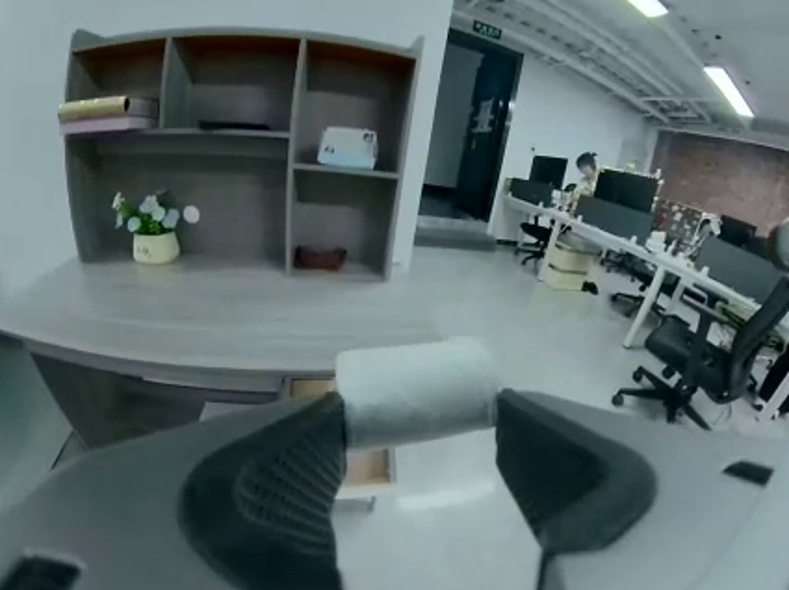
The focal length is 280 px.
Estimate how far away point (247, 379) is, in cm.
38.0
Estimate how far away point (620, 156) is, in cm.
391.4
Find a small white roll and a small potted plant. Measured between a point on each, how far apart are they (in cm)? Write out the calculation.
Small white roll: pixel (416, 390), depth: about 6.9 cm
Small potted plant: pixel (156, 230), depth: about 55.1 cm
Offset in the image plane: about 65.9 cm
Depth offset = 55.1 - 6.9 = 48.2 cm
Straight-line distance = sqrt(offset in the image plane^2 + depth offset^2) = sqrt(65.9^2 + 48.2^2) = 81.6 cm
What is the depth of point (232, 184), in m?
0.64
